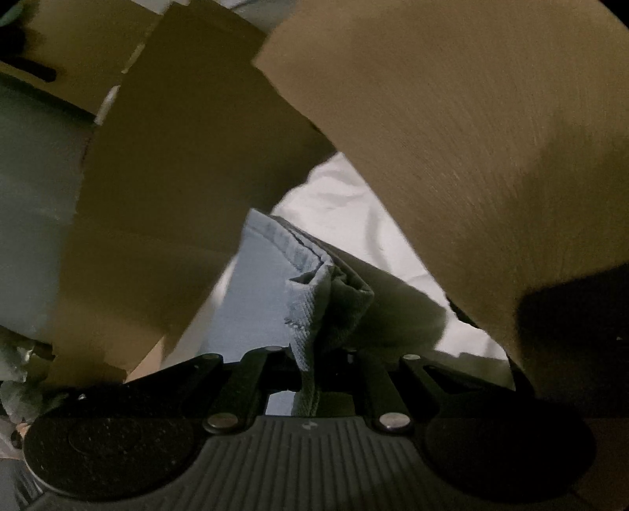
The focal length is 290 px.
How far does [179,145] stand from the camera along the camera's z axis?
0.22 metres

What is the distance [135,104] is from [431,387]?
0.27m

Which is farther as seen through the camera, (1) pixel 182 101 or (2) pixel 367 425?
(1) pixel 182 101

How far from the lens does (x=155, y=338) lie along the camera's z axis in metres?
0.51

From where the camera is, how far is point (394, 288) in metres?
0.20

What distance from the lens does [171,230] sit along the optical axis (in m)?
0.31

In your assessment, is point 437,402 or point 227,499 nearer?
point 227,499

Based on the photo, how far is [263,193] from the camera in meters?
0.31

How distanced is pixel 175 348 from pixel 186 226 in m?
0.24

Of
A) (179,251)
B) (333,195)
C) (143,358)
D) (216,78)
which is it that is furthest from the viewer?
(143,358)

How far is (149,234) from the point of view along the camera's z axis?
30.2 cm

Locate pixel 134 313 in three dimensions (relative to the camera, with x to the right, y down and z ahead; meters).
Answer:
(-0.315, 0.073, 0.427)

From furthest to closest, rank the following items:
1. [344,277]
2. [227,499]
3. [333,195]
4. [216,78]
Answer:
[333,195] > [216,78] > [344,277] > [227,499]

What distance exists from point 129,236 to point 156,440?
1.052ft

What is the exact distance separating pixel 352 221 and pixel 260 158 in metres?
0.11

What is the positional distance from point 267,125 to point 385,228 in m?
0.14

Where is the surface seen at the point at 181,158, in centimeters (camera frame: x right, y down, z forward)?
(-12.7, -10.3, 23.6)

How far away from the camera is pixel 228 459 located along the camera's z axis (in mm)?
44

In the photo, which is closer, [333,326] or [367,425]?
[367,425]

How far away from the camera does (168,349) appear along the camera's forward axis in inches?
18.53

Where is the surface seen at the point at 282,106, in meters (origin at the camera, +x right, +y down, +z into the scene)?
(-0.032, -0.146, 0.231)

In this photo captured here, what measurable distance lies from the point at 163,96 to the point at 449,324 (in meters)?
0.27

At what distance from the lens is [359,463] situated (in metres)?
0.04
